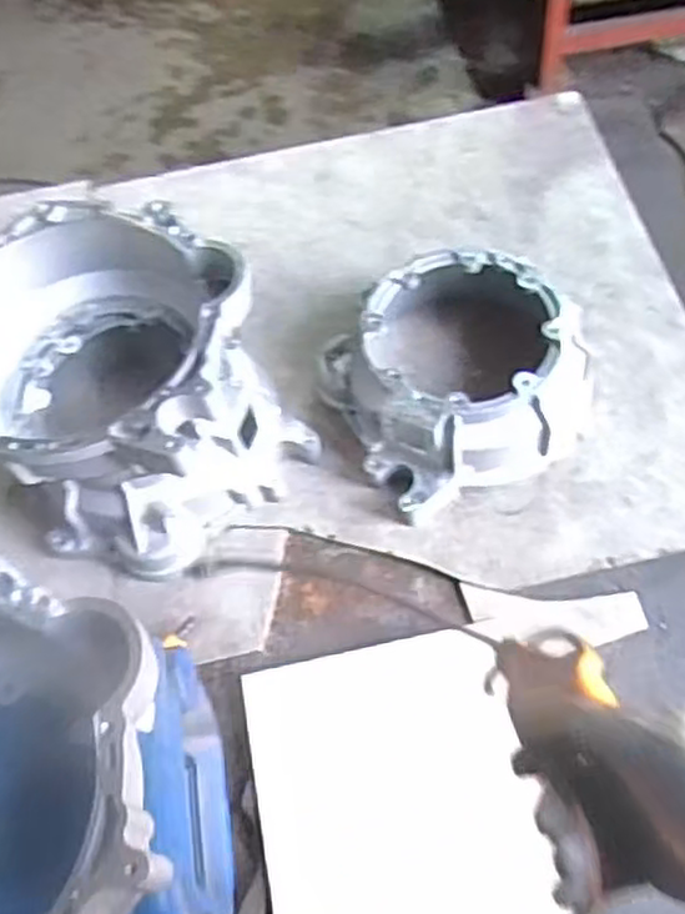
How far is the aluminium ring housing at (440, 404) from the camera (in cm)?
106.1
